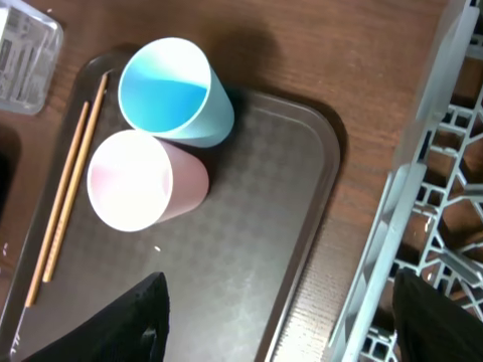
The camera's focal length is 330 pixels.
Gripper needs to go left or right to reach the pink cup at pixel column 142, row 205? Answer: Left.
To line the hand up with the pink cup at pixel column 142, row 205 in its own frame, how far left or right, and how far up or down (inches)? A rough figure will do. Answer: Left by 4 inches, then down by 2 inches.
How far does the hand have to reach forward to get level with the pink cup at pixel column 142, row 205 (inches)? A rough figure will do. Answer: About 6 inches.
